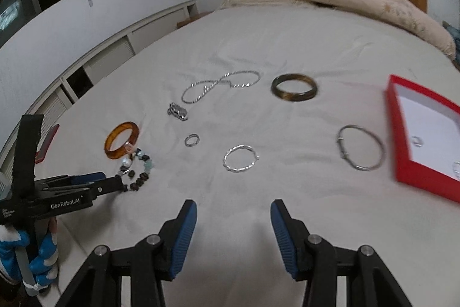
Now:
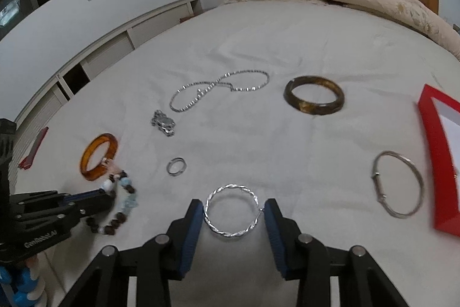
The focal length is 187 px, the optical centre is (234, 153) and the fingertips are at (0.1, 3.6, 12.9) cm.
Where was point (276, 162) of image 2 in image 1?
[264, 132]
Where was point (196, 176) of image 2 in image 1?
[208, 145]
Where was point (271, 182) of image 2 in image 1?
[259, 145]
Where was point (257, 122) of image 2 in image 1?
[250, 108]
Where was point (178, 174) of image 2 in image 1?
[194, 145]
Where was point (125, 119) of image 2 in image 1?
[143, 110]
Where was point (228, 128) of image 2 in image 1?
[229, 113]
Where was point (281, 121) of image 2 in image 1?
[268, 107]
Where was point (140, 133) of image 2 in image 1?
[159, 120]
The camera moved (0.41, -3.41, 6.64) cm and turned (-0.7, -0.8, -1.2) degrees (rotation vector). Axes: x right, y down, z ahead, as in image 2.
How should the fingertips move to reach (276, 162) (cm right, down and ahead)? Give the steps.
In image 1: (264, 132)
Lens distortion: small
Corrected for the turn = (264, 132) rotated by (0.7, 0.8, 1.2) degrees = (267, 130)
Parallax in y = 130 - 162 = -32 px
Pixels from centre = 130 - 153 = -23 px
Depth = (focal length * move down - pixels from centre * move ahead) / parallax = (187 * (-3.41) - (-23) * 6.64) / (-32) = (-637.67 - (-152.72)) / (-32) = -484.95 / (-32) = 15.2 cm
Right of the camera = (x - centre x) * depth / focal length = (276 - 234) * 15.2 / 187 = 3.4 cm
Down from the camera = (y - centre y) * depth / focal length = (162 - 153) * 15.2 / 187 = 0.7 cm
From the fingertips = (right, down, depth) - fingertips = (3.4, 0.7, 15.2) - (0.1, 3.6, 12.9) = (3.3, -2.9, 2.3) cm
Would closing now pinch that exact spot? no
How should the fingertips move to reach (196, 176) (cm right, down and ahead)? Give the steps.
In image 1: (208, 145)
Lens distortion: small
Corrected for the turn = (208, 145) rotated by (0.7, 0.8, 1.2) degrees = (211, 142)
Parallax in y = 142 - 176 = -34 px
Pixels from centre = 142 - 153 = -11 px
Depth = (focal length * move down - pixels from centre * move ahead) / parallax = (187 * (-3.41) - (-11) * 6.64) / (-34) = (-637.67 - (-73.04)) / (-34) = -564.63 / (-34) = 16.6 cm
Right of the camera = (x - centre x) * depth / focal length = (196 - 234) * 16.6 / 187 = -3.4 cm
Down from the camera = (y - centre y) * depth / focal length = (176 - 153) * 16.6 / 187 = 2.0 cm
From the fingertips = (right, down, depth) - fingertips = (-3.4, 2.0, 16.6) - (0.1, 3.6, 12.9) = (-3.5, -1.6, 3.7) cm
Would closing now pinch that exact spot? no
